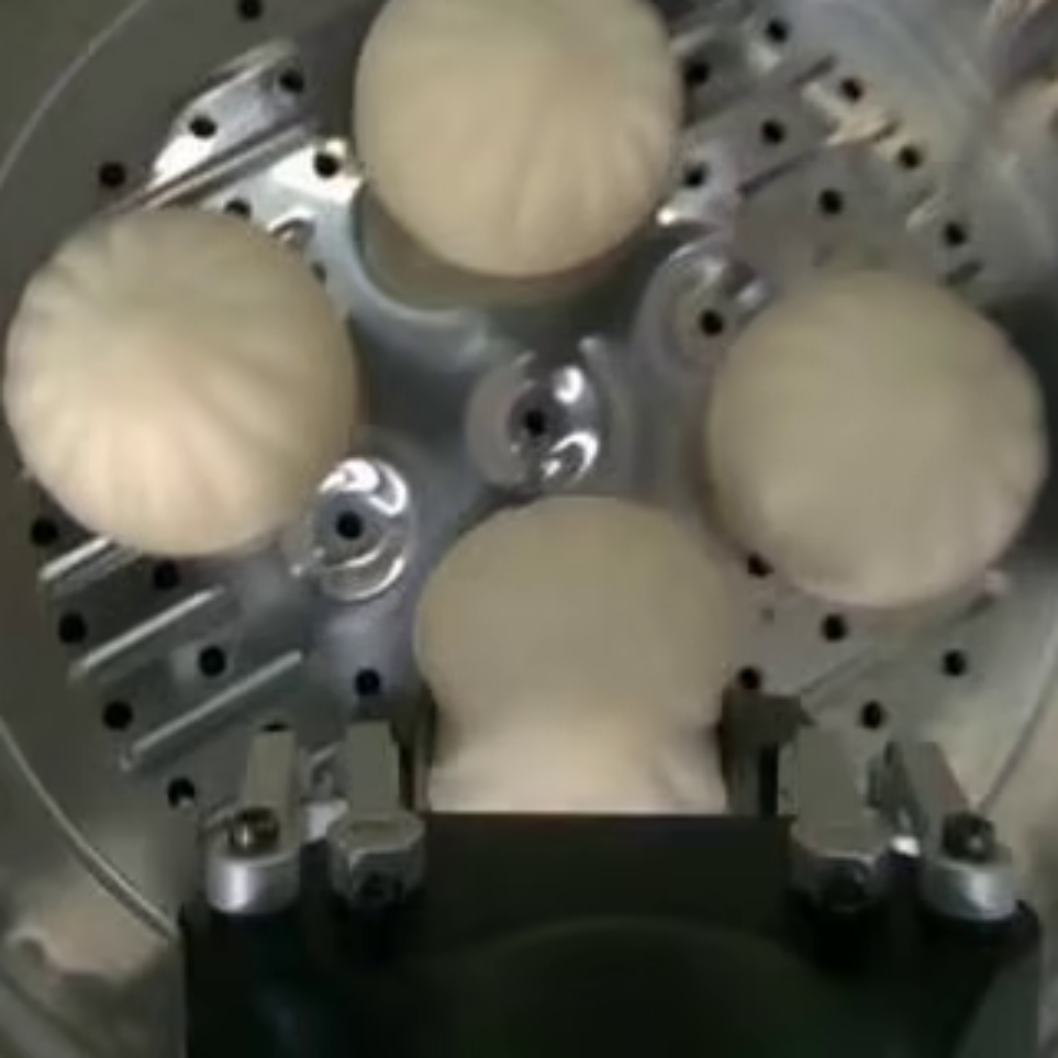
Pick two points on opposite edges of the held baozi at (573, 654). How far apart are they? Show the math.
Real span: about 6.8 cm
Opposite edges: (416, 654), (736, 654)
Span in the image = 736 - 416 = 320 px
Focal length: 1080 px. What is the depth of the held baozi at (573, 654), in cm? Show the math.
Depth = focal length * real span / span in the image = 1080 * 6.8 / 320 = 22.9 cm
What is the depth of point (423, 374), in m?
0.263
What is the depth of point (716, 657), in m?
0.226
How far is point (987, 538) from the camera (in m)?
0.229
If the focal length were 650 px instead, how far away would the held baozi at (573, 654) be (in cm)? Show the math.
Depth = focal length * real span / span in the image = 650 * 6.8 / 320 = 13.8 cm
